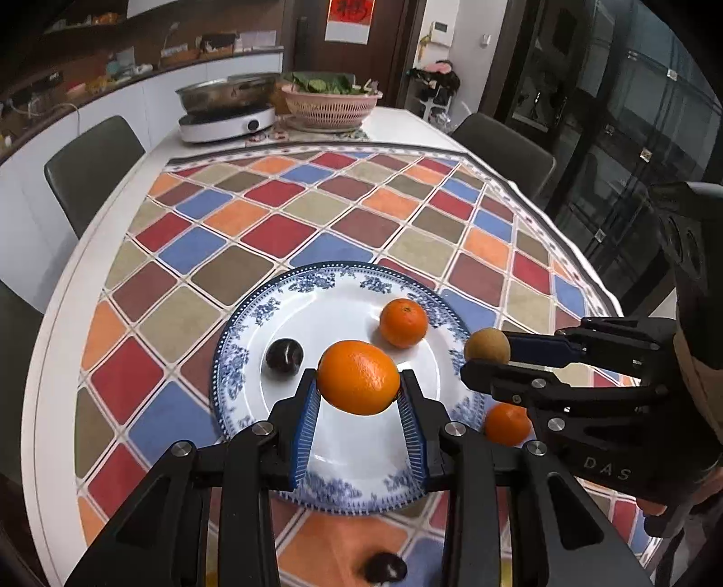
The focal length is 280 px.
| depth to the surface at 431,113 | 162.5cm. |
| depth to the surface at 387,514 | 15.0cm. |
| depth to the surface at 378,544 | 13.5cm. |
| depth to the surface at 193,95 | 39.6cm. |
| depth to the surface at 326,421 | 18.5cm. |
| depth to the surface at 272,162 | 43.2cm. |
